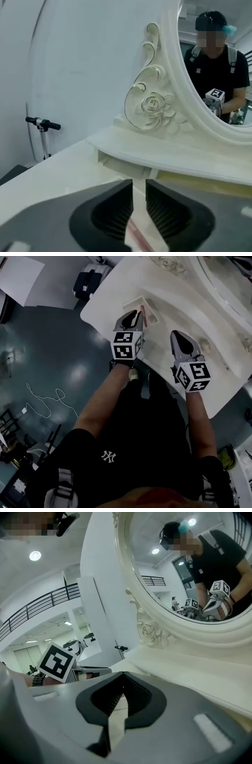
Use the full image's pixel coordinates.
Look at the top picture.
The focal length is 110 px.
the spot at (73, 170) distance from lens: 263 mm
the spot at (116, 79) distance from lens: 339 mm
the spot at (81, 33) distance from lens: 351 mm
